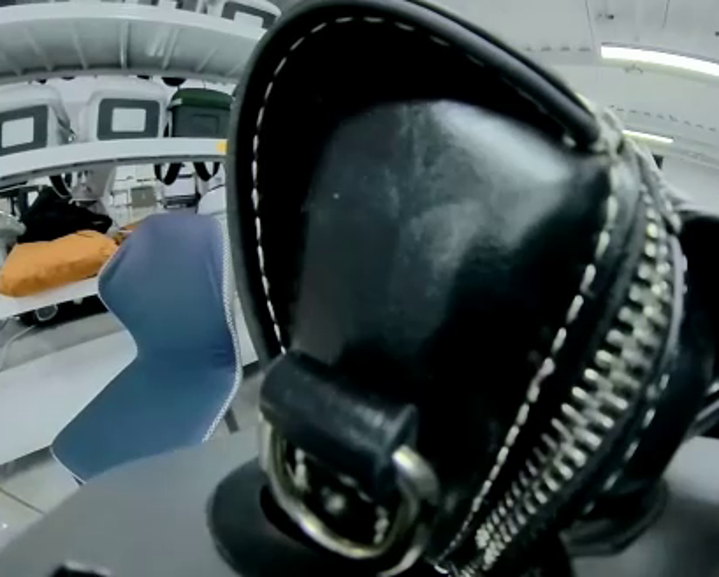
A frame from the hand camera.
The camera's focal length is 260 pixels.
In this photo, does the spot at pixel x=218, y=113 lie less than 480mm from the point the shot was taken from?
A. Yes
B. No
B
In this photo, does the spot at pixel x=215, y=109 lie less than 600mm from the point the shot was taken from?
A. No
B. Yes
A
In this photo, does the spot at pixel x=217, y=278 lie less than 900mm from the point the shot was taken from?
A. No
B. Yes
B
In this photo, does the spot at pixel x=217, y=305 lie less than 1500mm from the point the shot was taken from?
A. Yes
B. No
A
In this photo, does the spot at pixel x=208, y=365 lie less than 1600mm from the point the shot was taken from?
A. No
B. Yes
B
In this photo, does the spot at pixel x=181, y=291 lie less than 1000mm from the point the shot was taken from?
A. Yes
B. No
A
